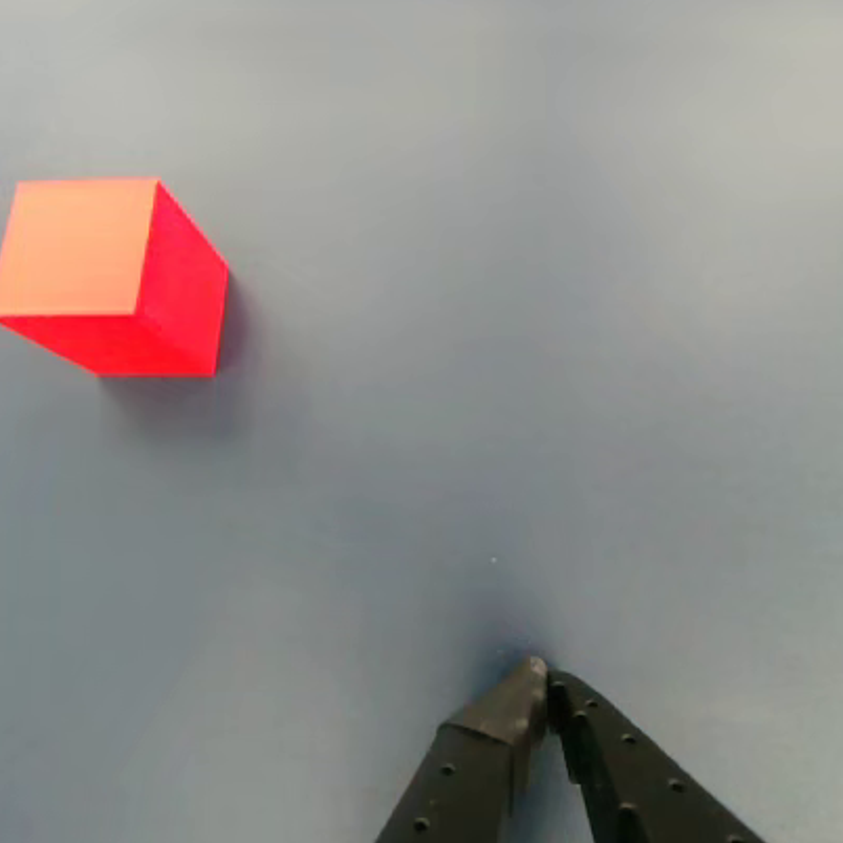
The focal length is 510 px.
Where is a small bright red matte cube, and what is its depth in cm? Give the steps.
Pixel: (112, 282)
Edges: (104, 374), (112, 179)
Size in the image = sqrt((112 - 104)**2 + (374 - 179)**2) = 195 px
Actual size ~ 5.4 cm
Depth = focal length * actual size / size in the image = 510 * 5.4 / 195 = 14.1 cm
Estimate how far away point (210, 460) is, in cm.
16.2
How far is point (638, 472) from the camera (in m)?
0.153
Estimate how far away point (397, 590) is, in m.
0.151
